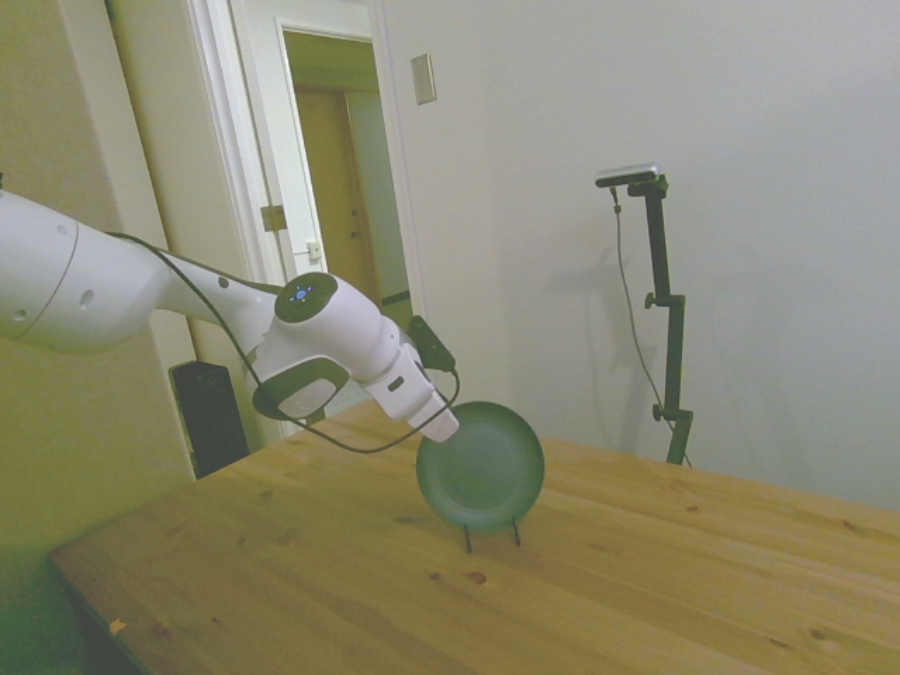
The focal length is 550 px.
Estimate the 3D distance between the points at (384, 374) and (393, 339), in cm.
4.4
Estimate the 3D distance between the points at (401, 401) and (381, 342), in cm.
7.5
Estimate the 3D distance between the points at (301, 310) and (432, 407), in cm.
19.9
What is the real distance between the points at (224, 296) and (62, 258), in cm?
21.1
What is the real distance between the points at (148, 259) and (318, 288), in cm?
15.8
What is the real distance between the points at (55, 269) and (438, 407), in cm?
40.2
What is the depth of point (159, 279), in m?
0.504
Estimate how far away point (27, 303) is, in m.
0.407
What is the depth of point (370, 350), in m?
0.622
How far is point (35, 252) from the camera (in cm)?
40.4
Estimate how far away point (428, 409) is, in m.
0.663
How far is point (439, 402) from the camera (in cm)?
66.4
